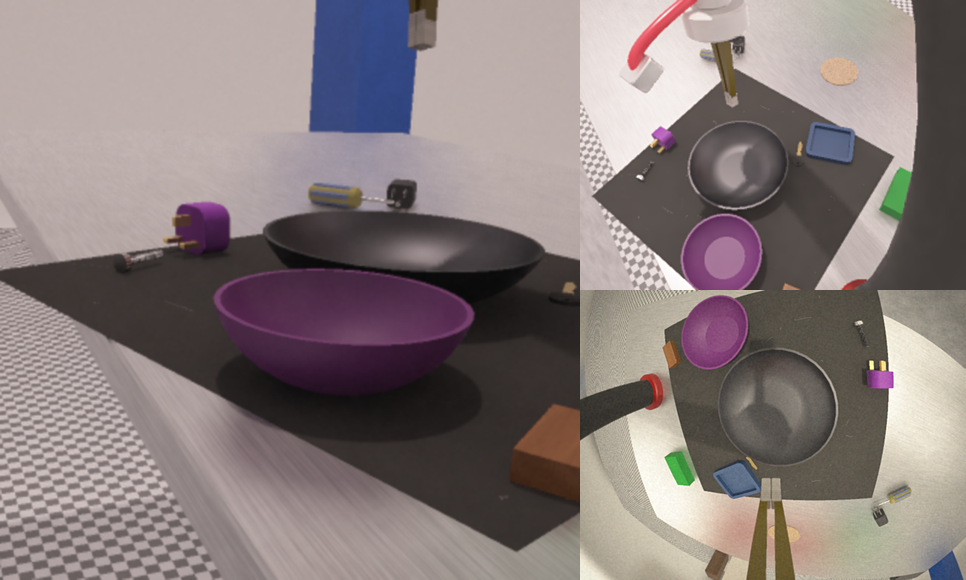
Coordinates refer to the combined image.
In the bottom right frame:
Tell the distance of the fingers tips to the screwdriver. Tell me briefly.
32.0 cm away.
Needed: the hand-frame displacement taking the fingertips to the block at column 671, row 355. Tell me briefly.
20.3 cm to the left, 10.8 cm up and 21.5 cm forward from the fingertips.
From the end effector's own viewpoint, up or down to point at the charger at column 880, row 376? Tell me briefly.
Up, toward the charger at column 880, row 376.
